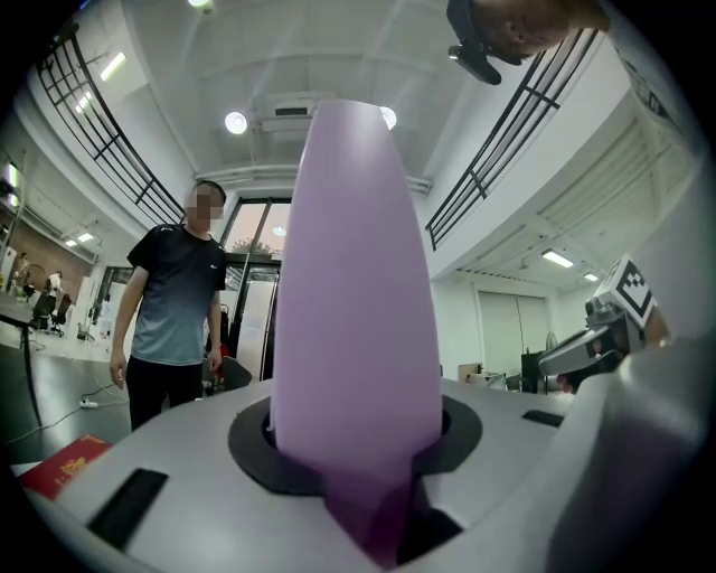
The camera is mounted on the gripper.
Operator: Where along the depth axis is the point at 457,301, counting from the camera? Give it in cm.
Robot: 322.8 centimetres.
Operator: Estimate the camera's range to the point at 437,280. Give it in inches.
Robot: 131.2 inches.
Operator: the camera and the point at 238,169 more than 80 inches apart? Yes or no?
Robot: Yes.
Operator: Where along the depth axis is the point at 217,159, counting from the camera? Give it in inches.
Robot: 135.5 inches.
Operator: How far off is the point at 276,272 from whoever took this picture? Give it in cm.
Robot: 329.7 centimetres.
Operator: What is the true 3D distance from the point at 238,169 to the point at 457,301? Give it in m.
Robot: 6.022 metres.
